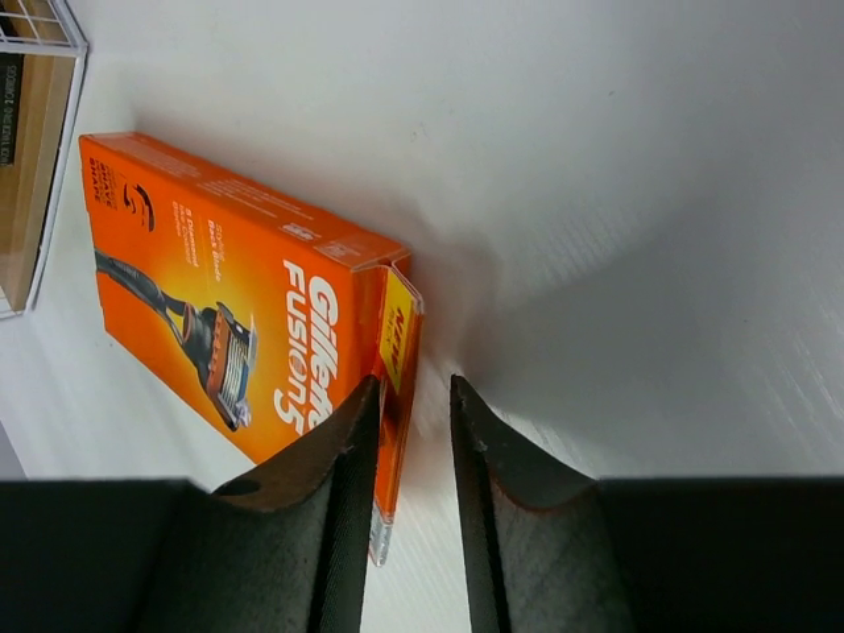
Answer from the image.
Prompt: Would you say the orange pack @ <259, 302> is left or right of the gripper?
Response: left

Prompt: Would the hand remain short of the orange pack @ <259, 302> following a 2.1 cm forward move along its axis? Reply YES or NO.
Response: YES

